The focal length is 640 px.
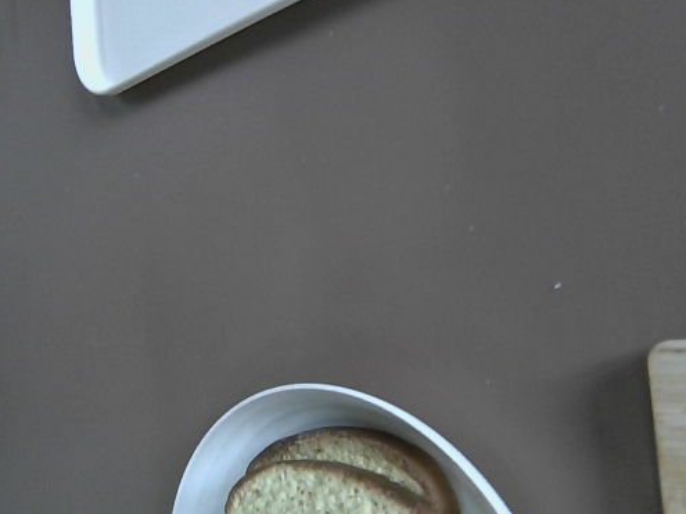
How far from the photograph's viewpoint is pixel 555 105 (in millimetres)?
231

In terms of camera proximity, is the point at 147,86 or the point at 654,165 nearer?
the point at 654,165

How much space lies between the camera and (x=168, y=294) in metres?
0.36

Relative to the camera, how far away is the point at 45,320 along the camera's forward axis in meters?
0.44

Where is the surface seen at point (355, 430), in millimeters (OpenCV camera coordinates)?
(5, 68, 250)

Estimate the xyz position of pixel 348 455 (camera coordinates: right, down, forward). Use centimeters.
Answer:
(0.2, 7.5, 24.0)

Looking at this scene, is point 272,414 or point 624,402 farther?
point 272,414

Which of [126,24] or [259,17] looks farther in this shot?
[126,24]

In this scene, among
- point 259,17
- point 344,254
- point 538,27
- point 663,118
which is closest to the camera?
point 663,118

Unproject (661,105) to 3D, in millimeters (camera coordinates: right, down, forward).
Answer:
(102, -48, 210)

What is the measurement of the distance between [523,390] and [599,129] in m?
0.10

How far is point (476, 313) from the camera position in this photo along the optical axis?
0.25 meters

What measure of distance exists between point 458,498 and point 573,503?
40mm

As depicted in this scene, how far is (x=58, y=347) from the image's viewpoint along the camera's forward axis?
0.42 metres

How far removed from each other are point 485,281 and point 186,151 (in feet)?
0.61

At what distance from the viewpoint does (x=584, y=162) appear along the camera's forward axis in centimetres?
22.4

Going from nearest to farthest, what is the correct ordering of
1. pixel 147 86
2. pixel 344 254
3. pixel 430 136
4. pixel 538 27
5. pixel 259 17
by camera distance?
pixel 538 27, pixel 430 136, pixel 344 254, pixel 259 17, pixel 147 86

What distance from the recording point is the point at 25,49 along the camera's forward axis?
459 millimetres

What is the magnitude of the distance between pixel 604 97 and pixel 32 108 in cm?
38.7

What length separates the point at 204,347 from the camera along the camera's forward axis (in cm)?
33.8

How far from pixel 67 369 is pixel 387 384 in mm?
251

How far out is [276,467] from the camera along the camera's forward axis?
0.25 meters

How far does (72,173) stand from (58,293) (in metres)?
0.08
